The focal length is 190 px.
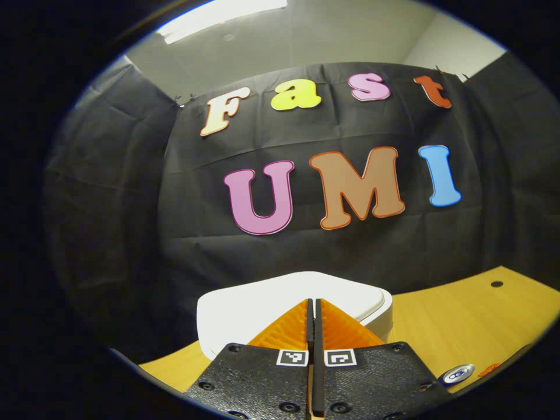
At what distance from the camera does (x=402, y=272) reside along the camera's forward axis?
52.3cm

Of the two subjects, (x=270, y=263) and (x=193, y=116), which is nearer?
(x=270, y=263)

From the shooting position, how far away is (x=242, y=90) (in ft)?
2.546

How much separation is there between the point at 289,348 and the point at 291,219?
0.585m

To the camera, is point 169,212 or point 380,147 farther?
point 169,212

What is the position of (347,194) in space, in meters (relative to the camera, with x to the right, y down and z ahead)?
(0.228, -0.060, 0.590)

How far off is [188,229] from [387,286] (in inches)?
34.23

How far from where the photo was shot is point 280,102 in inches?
27.40

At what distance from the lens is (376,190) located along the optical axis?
0.563m

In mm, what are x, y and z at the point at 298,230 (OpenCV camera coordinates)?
(64, 81, 649)

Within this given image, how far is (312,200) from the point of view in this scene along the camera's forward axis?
628 millimetres

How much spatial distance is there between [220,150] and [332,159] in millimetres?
490

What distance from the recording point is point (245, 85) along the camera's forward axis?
778 mm

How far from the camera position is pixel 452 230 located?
0.447 meters

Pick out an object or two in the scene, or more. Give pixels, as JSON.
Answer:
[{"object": "orange scrap", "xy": [489, 368]}, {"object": "pop can", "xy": [457, 373]}, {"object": "white desktop bin", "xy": [247, 315]}]

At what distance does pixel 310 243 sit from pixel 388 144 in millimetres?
502

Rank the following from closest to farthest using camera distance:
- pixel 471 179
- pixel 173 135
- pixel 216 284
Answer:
pixel 471 179 < pixel 216 284 < pixel 173 135

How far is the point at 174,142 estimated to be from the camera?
85.7cm
